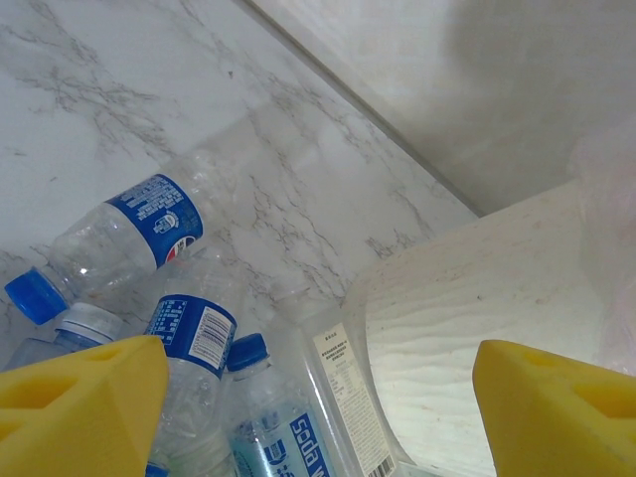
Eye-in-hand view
Q1. If a laser pointer held at the blue-labelled bottle seen at x=274, y=436 put its dot on the white cap seen at x=84, y=320, in which direction across the image was it shining, left or right?
A1. Left

Q2. Suppose the blue-labelled bottle seen at x=274, y=436 leans over sideways onto the white cap seen at x=84, y=320. Which side of the blue-labelled bottle seen at x=274, y=436 should be propped, right or left, camera's view?
A2. Left

